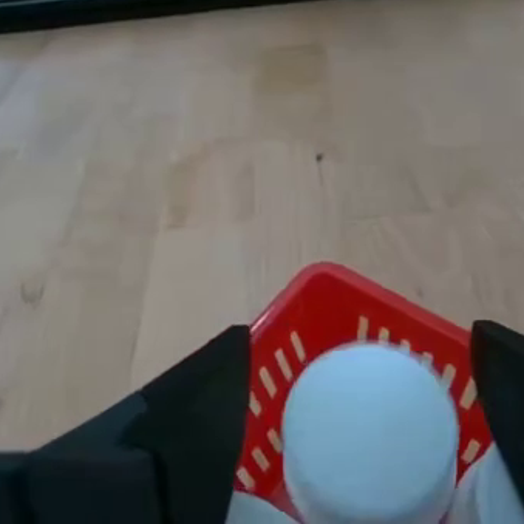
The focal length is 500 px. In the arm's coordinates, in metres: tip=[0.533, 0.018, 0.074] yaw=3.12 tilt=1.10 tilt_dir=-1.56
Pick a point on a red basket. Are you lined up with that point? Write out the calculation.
Red basket: at (333, 308)
Going straight down, the gripper lands at: (358, 345)
Error right in the picture ≈ -0.006 m
Error up in the picture ≈ 0.029 m
Picture right, in the arm's axes = (cos(yaw), sin(yaw)) = (cos(3.12), sin(3.12)) = (-1.000, 0.022)
Picture up, in the arm's axes = (-sin(yaw), cos(yaw)) = (-0.022, -1.000)
Move = error right · picture right + error up · picture up = -0.006 · (-1.000, 0.022) + 0.029 · (-0.022, -1.000) = (0.005, -0.029) m
Goal = tip + move = (0.533, 0.018) + (0.005, -0.029) = (0.538, -0.011) m
Length of the move = √(0.005² + (-0.029)²) = 0.029 m
Lined up (within 0.02 m)? 0.029 ≥ 0.02, so no
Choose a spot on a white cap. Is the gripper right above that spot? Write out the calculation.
White cap: at (371, 422)
Going straight down, the gripper lands at: (358, 345)
Error right in the picture ≈ 0.002 m
Error up in the picture ≈ -0.019 m
Picture right, in the arm's axes = (cos(yaw), sin(yaw)) = (cos(3.12), sin(3.12)) = (-1.000, 0.022)
Picture up, in the arm's axes = (-sin(yaw), cos(yaw)) = (-0.022, -1.000)
Move = error right · picture right + error up · picture up = 0.002 · (-1.000, 0.022) + (-0.019) · (-0.022, -1.000) = (-0.002, 0.019) m
Goal = tip + move = (0.533, 0.018) + (-0.002, 0.019) = (0.531, 0.037) m
Length of the move = √((-0.002)² + 0.019²) = 0.019 m
Lined up (within 0.02 m)? 0.019 < 0.02, so yes
